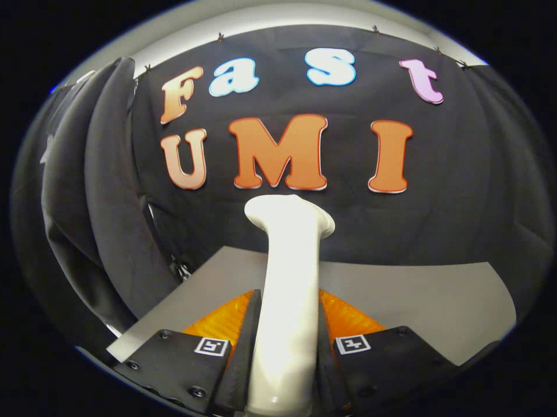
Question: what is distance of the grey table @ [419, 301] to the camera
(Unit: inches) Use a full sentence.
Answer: The grey table @ [419, 301] sits 6.6 in from the camera.

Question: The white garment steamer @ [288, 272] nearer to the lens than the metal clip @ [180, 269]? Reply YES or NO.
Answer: YES.

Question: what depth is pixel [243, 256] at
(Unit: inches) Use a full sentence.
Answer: Pixel [243, 256] sits 12.5 in from the camera.

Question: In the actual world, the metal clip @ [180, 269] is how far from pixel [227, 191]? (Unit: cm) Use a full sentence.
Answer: distance from the metal clip @ [180, 269] to pixel [227, 191] is roughly 83.3 cm

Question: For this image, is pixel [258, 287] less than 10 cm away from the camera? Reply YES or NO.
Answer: NO.

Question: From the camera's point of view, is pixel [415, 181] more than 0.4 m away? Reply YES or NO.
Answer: YES.

